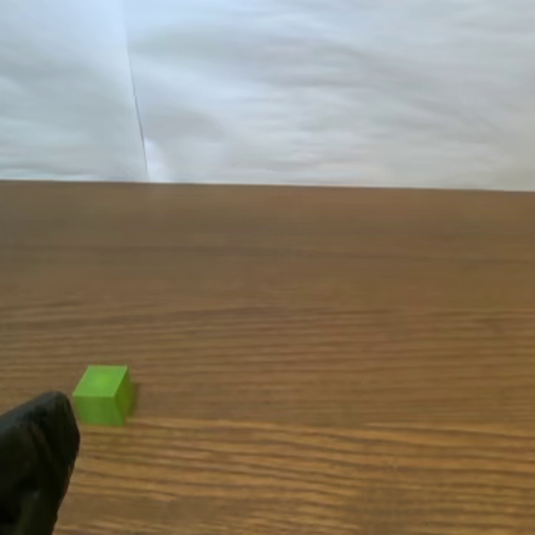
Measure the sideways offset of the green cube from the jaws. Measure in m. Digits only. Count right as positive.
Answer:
-0.133
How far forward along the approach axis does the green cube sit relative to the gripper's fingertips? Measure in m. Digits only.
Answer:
0.155
